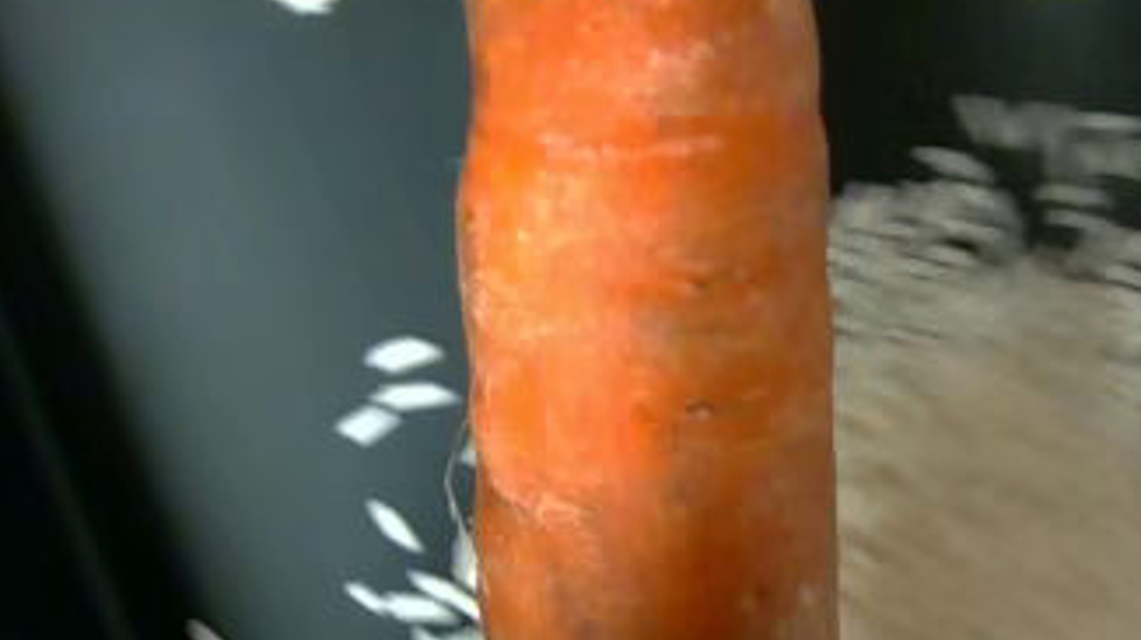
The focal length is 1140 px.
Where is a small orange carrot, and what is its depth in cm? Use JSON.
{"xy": [652, 361], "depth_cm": 6.9}
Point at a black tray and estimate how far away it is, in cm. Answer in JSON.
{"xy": [103, 257], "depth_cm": 12.2}
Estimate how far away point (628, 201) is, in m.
0.068
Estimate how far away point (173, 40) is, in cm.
11.9
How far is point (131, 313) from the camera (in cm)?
12.3
